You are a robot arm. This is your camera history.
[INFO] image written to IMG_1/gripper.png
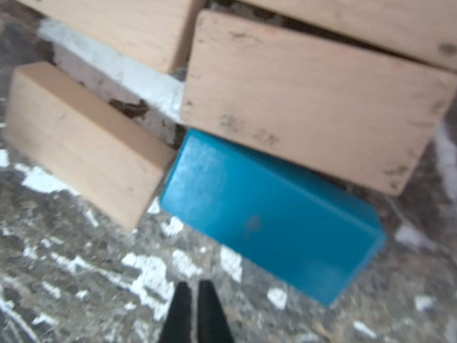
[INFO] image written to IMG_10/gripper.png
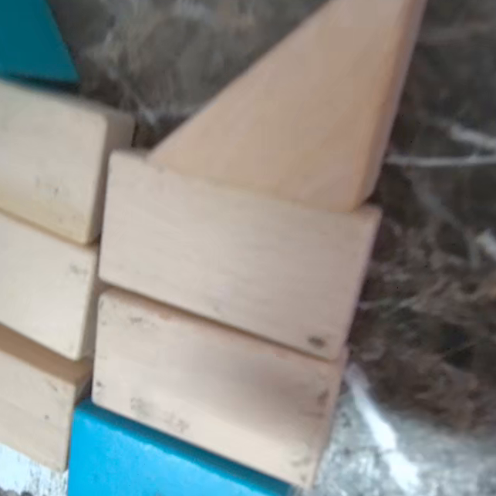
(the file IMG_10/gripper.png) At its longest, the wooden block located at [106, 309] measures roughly 6 cm.
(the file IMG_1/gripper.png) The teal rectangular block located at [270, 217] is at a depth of 8 cm.
